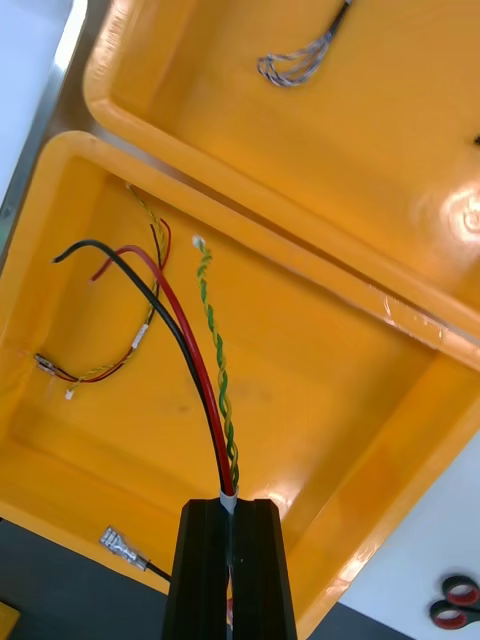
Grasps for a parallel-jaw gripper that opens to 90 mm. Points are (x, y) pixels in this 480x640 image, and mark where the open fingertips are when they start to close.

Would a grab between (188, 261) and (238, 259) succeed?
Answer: No

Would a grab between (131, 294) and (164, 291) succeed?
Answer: No

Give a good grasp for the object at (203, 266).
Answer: [[190, 302], [224, 298]]

